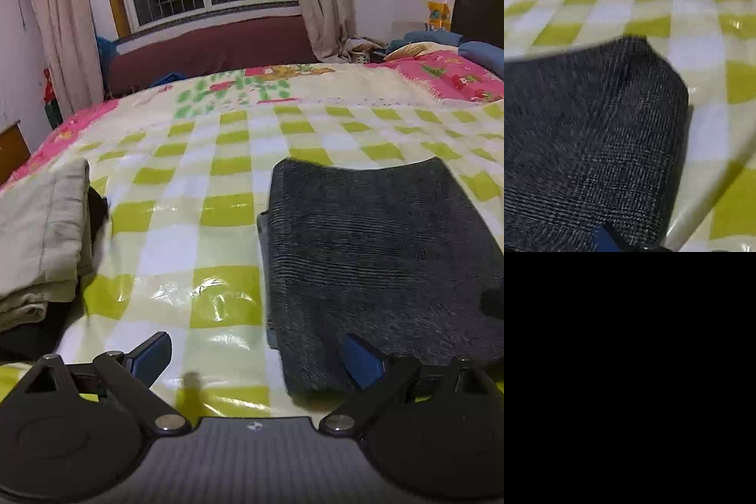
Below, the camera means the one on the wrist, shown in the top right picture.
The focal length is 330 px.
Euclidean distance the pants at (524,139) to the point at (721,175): 12.7 centimetres.
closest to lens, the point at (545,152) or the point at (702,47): The point at (545,152).
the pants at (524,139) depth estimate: 20.9 centimetres.
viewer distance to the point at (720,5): 39.7 centimetres.
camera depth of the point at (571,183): 18.4 centimetres.
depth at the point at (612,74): 23.9 centimetres.
